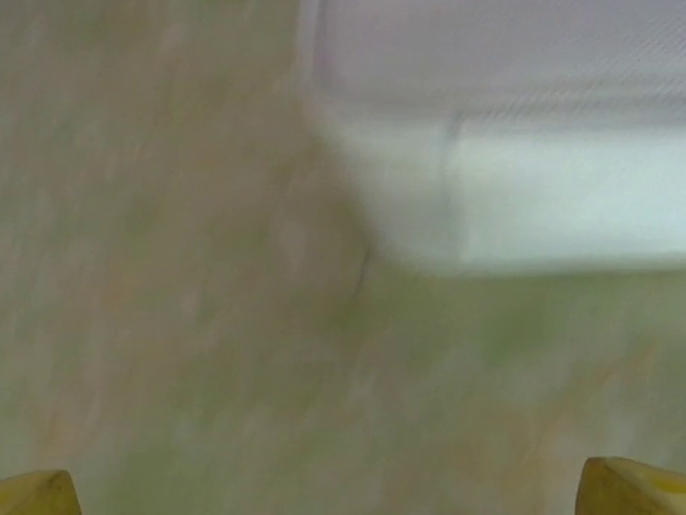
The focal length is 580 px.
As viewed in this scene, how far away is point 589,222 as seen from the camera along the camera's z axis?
200 mm

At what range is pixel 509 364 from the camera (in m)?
0.224

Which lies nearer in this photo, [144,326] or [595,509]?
[595,509]

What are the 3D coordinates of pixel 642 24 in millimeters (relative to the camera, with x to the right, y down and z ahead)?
(83, -65, 164)

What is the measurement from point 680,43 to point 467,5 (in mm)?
61

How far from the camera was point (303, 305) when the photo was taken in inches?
10.11

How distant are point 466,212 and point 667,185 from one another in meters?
0.060

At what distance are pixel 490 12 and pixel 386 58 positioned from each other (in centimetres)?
3.4

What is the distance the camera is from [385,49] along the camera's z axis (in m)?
0.183

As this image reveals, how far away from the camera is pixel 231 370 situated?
0.252 meters

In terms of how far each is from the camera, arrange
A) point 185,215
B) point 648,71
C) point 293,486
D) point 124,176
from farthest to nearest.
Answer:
point 124,176, point 185,215, point 293,486, point 648,71

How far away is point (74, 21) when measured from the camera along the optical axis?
1.298 ft

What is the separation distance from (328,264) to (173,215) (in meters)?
0.093

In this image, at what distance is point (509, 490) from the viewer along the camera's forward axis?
0.206m

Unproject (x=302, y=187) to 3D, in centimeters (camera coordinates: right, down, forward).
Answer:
(-2.0, -3.5, 28.5)

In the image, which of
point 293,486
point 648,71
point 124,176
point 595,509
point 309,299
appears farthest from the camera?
point 124,176

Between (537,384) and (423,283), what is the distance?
6.0 centimetres

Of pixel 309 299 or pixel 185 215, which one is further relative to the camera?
pixel 185 215

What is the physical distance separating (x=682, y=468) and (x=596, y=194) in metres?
0.098

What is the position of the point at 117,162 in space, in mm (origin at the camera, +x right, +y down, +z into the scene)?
(-130, -55, 326)

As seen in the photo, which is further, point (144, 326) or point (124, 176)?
point (124, 176)

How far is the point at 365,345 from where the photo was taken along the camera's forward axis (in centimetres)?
24.2

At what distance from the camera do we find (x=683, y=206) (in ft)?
0.614
